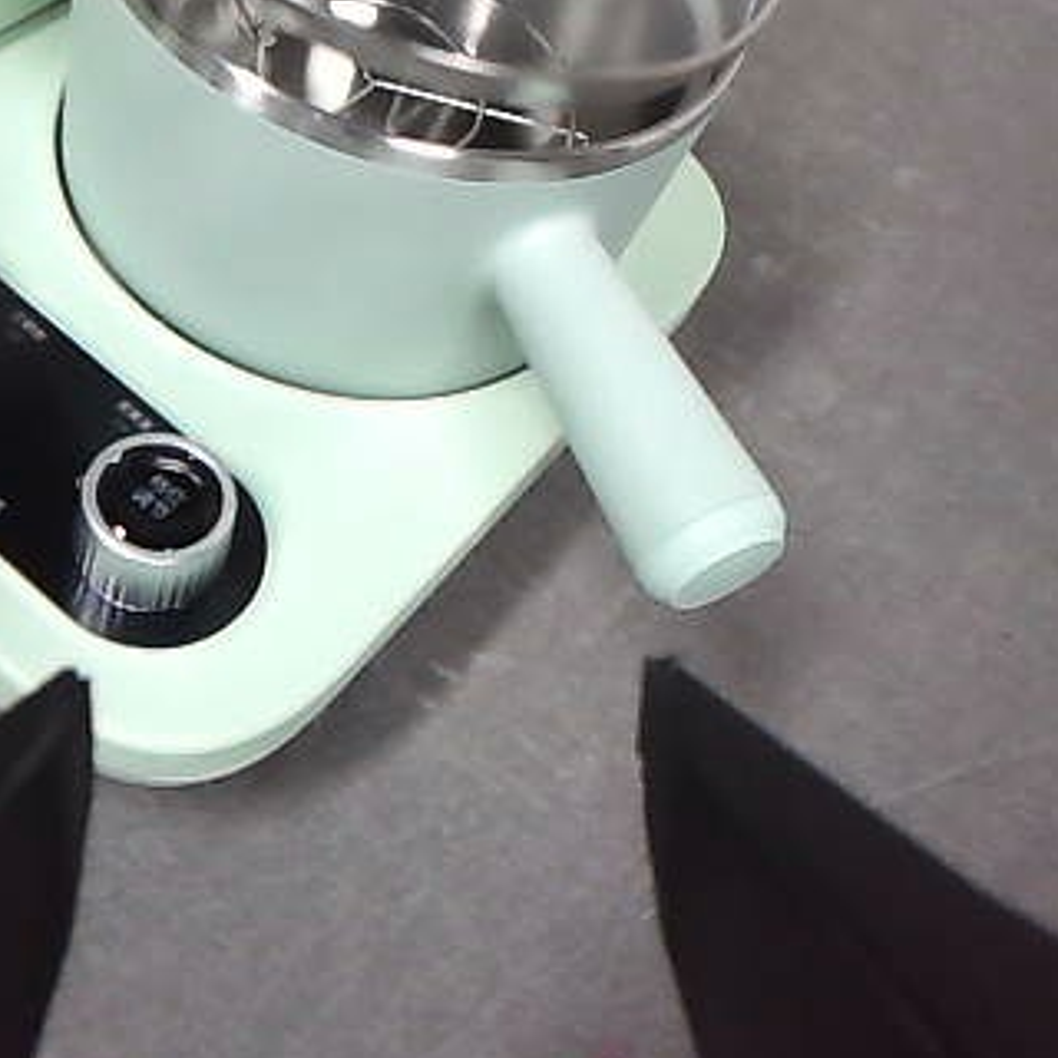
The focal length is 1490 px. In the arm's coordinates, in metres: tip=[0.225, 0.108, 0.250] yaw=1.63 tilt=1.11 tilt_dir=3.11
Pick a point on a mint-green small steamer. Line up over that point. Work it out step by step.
Mint-green small steamer: pixel (338, 233)
Going straight down, the gripper lands: below the picture
Offset right in the picture: about 0.015 m
Offset up in the picture: about 0.171 m
Picture right, in the arm's axes = (cos(yaw), sin(yaw)) = (cos(1.63), sin(1.63)) = (-0.059, 0.998)
Picture up, in the arm's axes = (-sin(yaw), cos(yaw)) = (-0.998, -0.059)
Move = offset right * picture right + offset up * picture up = 0.015 * (-0.059, 0.998) + 0.171 * (-0.998, -0.059) = (-0.172, 0.005) m
Target = tip + move = (0.225, 0.108) + (-0.172, 0.005) = (0.053, 0.113) m
Length of the move = sqrt((-0.172)^2 + 0.005^2) = 0.172 m
Lined up to begin with (within 0.02 m)? 0.172 >= 0.02, so no
